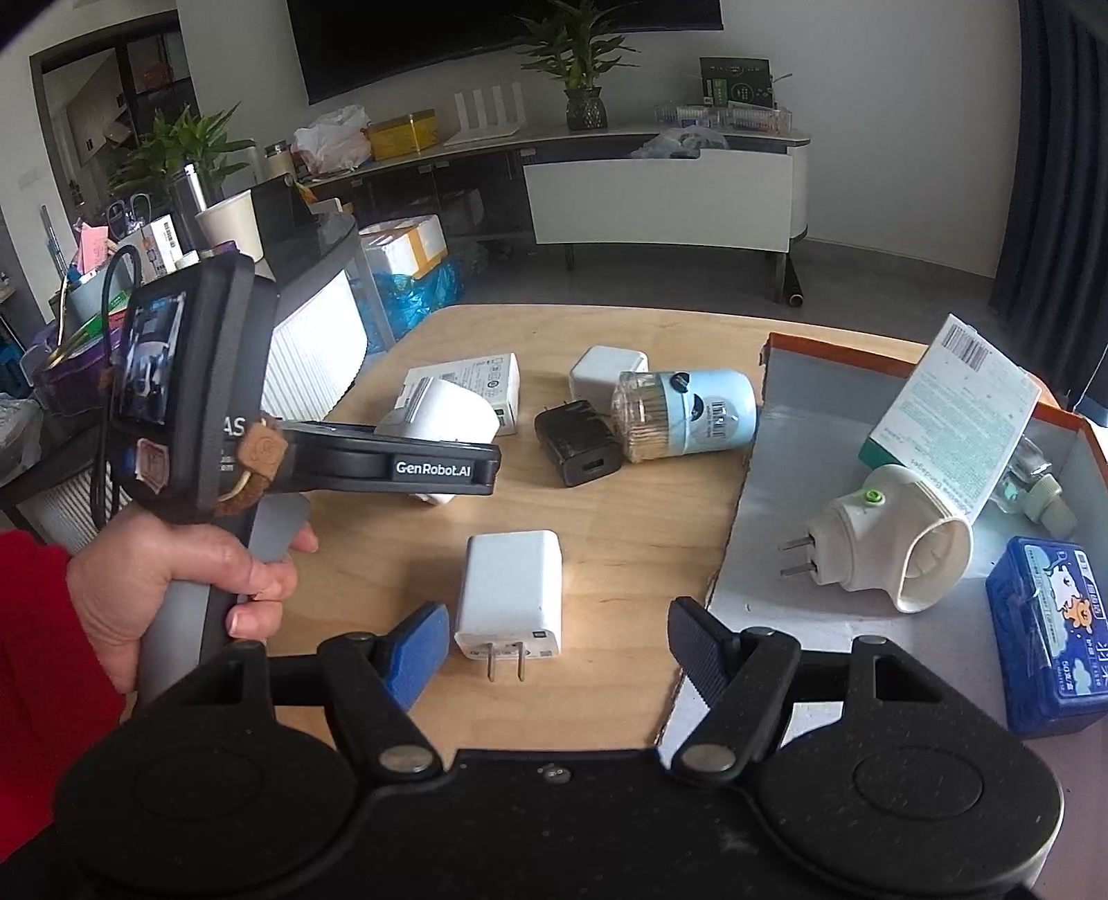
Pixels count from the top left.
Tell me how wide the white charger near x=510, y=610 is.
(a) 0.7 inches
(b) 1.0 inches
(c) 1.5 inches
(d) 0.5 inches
(c) 1.5 inches
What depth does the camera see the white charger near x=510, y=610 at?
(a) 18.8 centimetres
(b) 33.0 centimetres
(a) 18.8 centimetres
